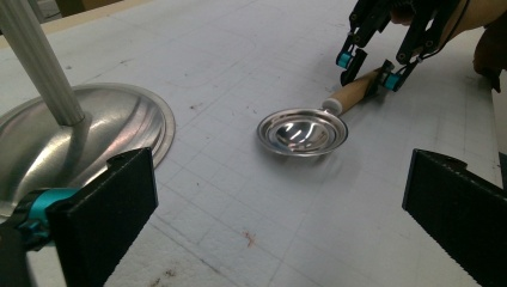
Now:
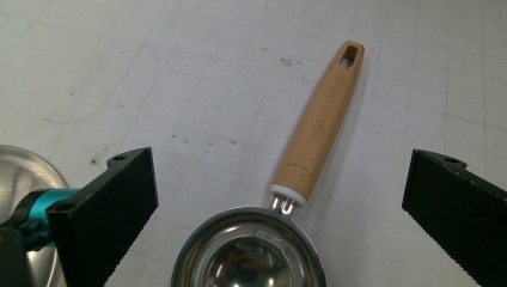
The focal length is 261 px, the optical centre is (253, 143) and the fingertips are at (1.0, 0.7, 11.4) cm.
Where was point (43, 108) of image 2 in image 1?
[167, 77]
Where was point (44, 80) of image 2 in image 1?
[171, 65]
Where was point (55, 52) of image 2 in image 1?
[181, 54]
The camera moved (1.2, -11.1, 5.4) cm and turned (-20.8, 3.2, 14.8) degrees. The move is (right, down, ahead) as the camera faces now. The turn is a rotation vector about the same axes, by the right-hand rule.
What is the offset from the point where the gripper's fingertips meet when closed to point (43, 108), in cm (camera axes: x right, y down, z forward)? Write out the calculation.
Same point in image 1: (167, 77)
Lens distortion: small
Without the rotation = (167, 77) rotated by (20.8, -3.2, -14.8) degrees = (104, -8)
Shift in y = -8 − 108 = -116 px
Pixels from centre = -8 − 143 = -151 px
Depth = (focal length × move down − pixels from centre × move ahead) / shift = (261 × (-11.1) − (-151) × 5.4) / (-116) = (-2897.1 − (-815.4)) / (-116) = -2081.7 / (-116) = 17.9 cm
Right of the camera ≈ -14.6 cm
Down from the camera ≈ -2.5 cm
Offset = (right, down, depth) − fingertips = (-14.6, -2.5, 17.9) − (1.0, 0.7, 11.4) = (-15.6, -3.2, 6.5) cm
If I closed now, would that point be between the fingertips? no
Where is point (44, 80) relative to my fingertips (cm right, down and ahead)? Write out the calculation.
Same point in image 1: (171, 65)
Lens distortion: small
Without the rotation = (171, 65) rotated by (20.8, -3.2, -14.8) degrees = (103, -25)
Shift in y = -25 − 80 = -105 px
Pixels from centre = -25 − 143 = -168 px
Depth = (focal length × move down − pixels from centre × move ahead) / shift = (261 × (-11.1) − (-168) × 5.4) / (-105) = (-2897.1 − (-907.2)) / (-105) = -1989.9 / (-105) = 19.0 cm
Right of the camera ≈ -15.4 cm
Down from the camera ≈ -4.6 cm
Offset = (right, down, depth) − fingertips = (-15.4, -4.6, 19.0) − (1.0, 0.7, 11.4) = (-16.4, -5.3, 7.6) cm
If I closed now, would that point be between the fingertips? no
